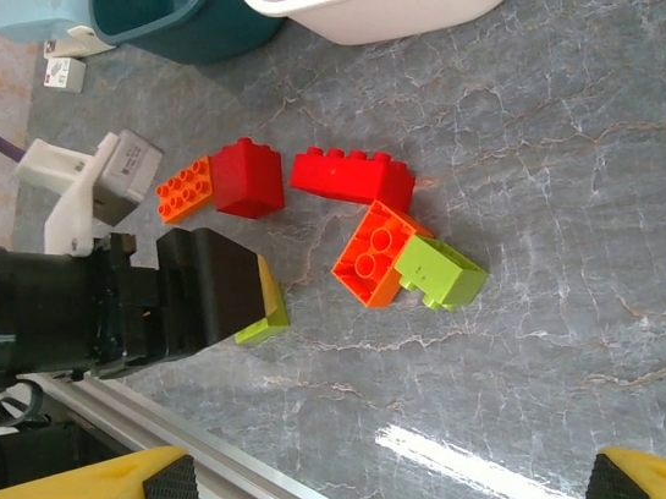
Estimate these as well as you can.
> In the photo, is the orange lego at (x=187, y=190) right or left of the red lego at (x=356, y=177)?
left
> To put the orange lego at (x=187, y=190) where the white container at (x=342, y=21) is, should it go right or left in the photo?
right
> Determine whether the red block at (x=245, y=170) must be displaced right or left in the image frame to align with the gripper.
right
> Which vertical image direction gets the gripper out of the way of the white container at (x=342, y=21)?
down
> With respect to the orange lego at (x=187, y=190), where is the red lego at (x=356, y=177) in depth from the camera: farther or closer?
closer
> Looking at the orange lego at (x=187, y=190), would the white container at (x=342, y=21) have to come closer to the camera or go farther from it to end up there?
farther
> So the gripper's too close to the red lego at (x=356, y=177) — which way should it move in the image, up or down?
down
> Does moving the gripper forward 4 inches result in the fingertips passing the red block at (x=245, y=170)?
no
